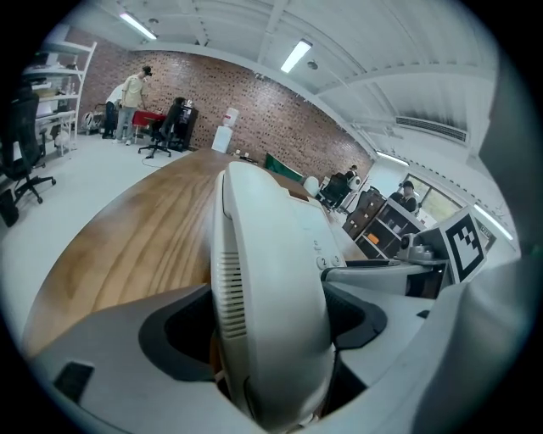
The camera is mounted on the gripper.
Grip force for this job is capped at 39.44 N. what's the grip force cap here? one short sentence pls The grip force cap is 39.44 N.
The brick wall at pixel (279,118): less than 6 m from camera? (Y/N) Y
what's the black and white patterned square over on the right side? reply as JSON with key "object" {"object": "fiducial marker"}
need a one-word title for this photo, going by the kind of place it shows Workshop
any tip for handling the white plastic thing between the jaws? Hold it by the smooth casing with a gentle, even grip and avoid pressing on the slotted part or the buttons.
